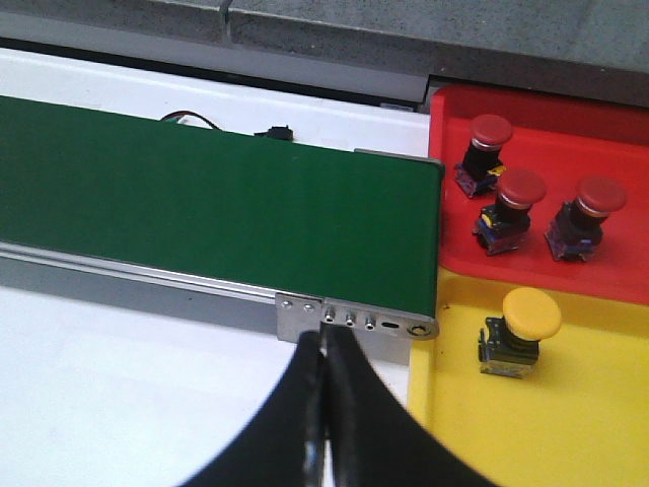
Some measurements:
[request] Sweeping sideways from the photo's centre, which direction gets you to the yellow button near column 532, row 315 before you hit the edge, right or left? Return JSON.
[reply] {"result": "right"}
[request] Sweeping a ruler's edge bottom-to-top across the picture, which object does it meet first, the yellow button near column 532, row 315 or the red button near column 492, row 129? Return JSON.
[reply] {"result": "the yellow button"}
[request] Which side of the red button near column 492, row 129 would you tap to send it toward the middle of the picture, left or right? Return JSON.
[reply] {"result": "right"}
